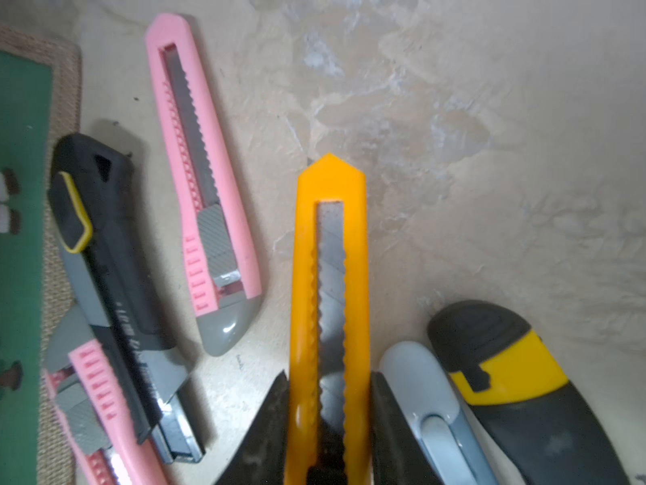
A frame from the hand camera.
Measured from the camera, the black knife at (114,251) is 13.1 cm away.
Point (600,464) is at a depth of 10.4 cm.
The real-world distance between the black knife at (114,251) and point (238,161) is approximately 7.1 cm.
